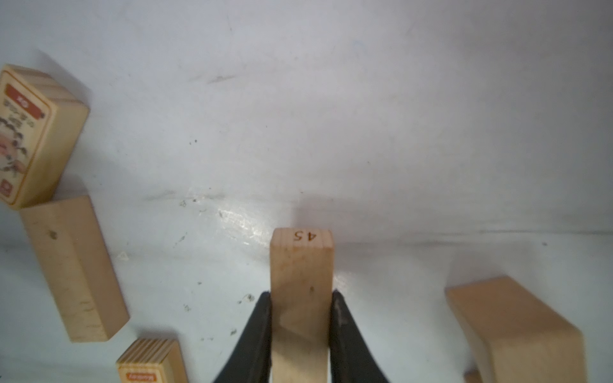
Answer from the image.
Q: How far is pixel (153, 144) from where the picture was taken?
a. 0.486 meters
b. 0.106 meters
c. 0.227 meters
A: b. 0.106 meters
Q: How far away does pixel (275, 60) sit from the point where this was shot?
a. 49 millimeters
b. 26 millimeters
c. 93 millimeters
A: c. 93 millimeters
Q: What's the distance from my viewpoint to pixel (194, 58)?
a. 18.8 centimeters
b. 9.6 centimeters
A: b. 9.6 centimeters
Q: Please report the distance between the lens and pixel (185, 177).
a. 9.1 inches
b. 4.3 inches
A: b. 4.3 inches
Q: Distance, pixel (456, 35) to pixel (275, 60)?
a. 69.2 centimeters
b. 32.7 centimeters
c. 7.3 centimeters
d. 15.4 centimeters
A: c. 7.3 centimeters
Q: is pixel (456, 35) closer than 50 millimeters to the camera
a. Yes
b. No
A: b. No
